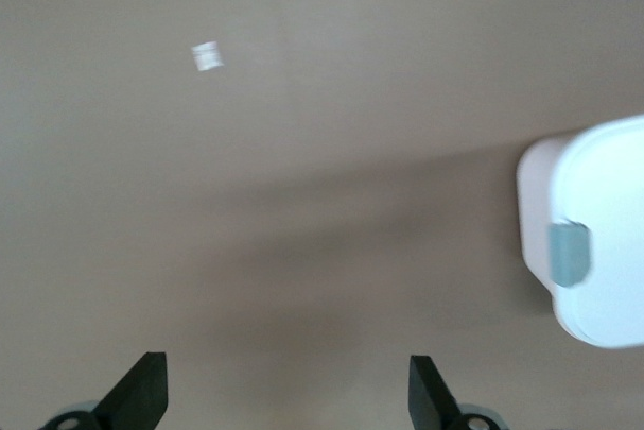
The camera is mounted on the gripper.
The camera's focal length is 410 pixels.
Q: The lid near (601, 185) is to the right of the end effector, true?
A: Yes
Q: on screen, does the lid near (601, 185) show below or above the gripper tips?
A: Above
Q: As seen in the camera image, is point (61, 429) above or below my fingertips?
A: Below
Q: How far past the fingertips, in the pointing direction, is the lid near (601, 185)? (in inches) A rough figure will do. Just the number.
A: 9
